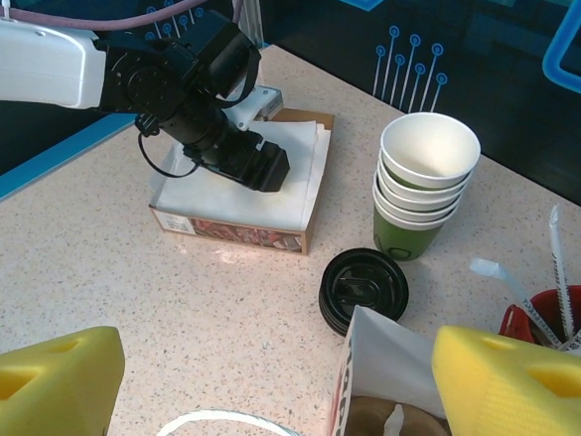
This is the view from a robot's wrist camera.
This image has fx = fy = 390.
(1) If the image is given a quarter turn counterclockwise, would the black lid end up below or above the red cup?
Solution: below
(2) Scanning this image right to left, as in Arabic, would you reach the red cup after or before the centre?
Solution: before
